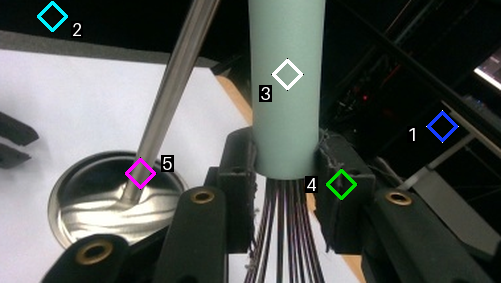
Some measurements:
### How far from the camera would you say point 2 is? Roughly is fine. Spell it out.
One thousand one hundred forty-three millimetres.

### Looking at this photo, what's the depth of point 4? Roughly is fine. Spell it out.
Seventy-five millimetres.

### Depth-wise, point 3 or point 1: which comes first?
Point 3.

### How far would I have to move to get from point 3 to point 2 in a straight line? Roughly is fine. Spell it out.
One thousand four hundred ten millimetres.

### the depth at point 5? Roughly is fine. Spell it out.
Two hundred eighty millimetres.

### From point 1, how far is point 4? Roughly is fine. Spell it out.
Two thousand forty-six millimetres.

